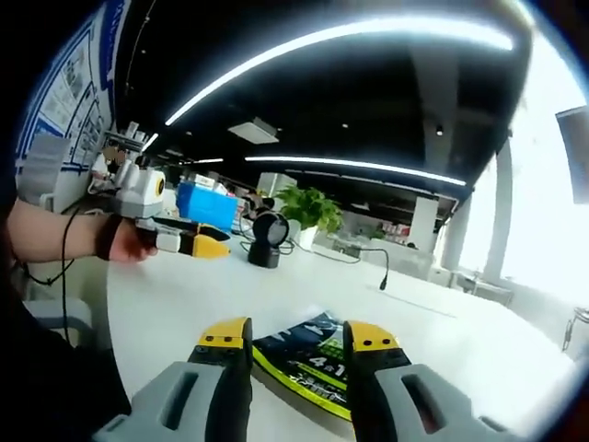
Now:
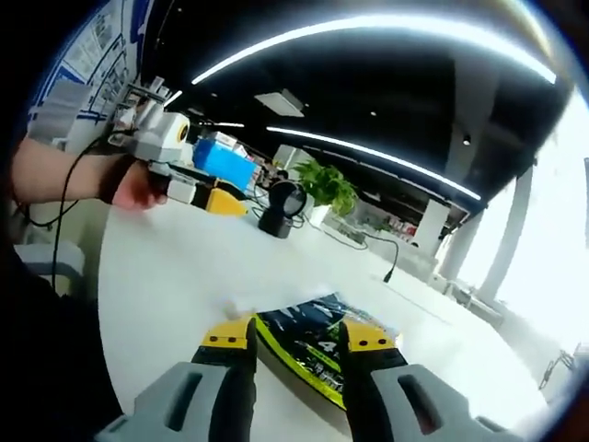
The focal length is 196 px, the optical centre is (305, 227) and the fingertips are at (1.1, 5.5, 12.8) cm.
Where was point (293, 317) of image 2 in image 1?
[284, 340]
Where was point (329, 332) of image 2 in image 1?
[319, 349]
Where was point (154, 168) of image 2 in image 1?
[140, 224]
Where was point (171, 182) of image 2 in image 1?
[158, 236]
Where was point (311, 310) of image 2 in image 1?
[302, 332]
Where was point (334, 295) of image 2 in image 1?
[325, 313]
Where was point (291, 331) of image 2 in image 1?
[282, 352]
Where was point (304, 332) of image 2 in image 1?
[295, 352]
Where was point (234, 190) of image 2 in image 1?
[216, 232]
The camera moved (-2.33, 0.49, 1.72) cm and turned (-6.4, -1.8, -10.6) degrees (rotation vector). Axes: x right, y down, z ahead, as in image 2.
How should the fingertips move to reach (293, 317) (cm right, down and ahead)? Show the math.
In image 1: (284, 340)
Lens distortion: too large to triangulate
Depth: about 16.6 cm
Right of the camera: about -1.2 cm
Down from the camera: about 8.3 cm
Offset = (right, down, depth) - fingertips = (-1.2, 8.3, 16.6) - (1.1, 5.5, 12.8) = (-2.3, 2.8, 3.8) cm
If I closed now, would that point be between the fingertips? no
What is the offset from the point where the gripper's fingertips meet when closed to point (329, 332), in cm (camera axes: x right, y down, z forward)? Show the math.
In image 1: (319, 349)
Lens distortion: too large to triangulate
Depth: about 16.1 cm
Right of the camera: about 2.1 cm
Down from the camera: about 9.7 cm
Offset = (right, down, depth) - fingertips = (2.1, 9.7, 16.1) - (1.1, 5.5, 12.8) = (1.0, 4.2, 3.3) cm
If I closed now, would that point be between the fingertips? no
